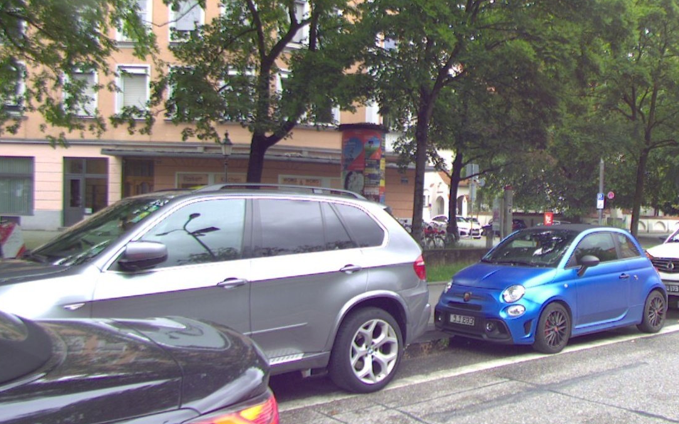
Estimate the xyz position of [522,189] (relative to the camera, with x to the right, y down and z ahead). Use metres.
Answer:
(13.94, -1.66, 46.07)

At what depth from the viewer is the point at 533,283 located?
6.95 metres

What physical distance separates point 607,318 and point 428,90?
26.6 feet

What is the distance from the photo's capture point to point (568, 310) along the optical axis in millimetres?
7060

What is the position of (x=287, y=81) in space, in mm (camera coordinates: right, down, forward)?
(-1078, -2678, 13575)

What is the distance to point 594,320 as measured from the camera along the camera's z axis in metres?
7.40

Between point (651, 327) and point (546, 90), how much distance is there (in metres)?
5.54

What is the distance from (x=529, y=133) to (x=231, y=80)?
10200 mm

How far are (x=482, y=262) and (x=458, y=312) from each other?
0.93 meters

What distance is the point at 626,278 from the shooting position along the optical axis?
305 inches

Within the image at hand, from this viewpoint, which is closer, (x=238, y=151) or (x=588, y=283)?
(x=588, y=283)

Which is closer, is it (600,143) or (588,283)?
(588,283)

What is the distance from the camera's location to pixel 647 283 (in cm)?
800

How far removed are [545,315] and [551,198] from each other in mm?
51291

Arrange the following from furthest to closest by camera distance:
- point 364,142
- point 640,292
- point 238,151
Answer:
point 238,151 > point 364,142 > point 640,292

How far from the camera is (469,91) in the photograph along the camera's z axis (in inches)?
569

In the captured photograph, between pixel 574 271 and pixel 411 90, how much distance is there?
921cm

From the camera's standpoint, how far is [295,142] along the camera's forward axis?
30108 mm

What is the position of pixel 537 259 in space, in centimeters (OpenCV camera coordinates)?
(242, 56, 737)

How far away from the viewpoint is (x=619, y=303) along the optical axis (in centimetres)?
764

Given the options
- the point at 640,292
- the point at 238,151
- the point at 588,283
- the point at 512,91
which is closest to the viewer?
the point at 588,283

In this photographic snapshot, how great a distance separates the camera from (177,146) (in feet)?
99.2

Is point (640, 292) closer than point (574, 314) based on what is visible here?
No
